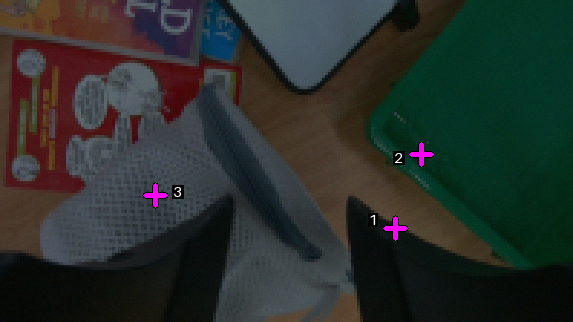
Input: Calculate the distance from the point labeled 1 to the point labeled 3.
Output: 11.8 cm
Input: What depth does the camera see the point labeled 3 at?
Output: 15.0 cm
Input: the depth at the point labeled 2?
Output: 29.0 cm
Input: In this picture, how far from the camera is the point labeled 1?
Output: 9.8 cm
